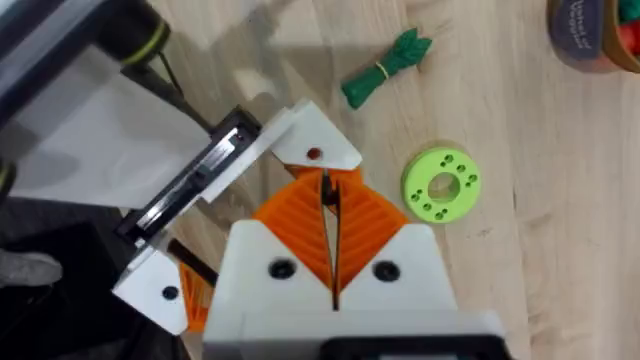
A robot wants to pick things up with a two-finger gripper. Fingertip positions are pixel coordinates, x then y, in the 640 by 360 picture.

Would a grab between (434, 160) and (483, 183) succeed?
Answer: No

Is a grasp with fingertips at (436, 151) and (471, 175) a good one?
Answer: No

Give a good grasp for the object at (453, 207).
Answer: [[404, 217], [437, 182]]

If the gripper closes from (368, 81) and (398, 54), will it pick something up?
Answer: No

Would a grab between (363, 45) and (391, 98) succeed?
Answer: Yes

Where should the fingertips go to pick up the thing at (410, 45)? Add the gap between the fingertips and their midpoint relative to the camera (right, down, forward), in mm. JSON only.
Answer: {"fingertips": [[371, 51], [394, 84]], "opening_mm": 42, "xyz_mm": [62, -113, 386]}

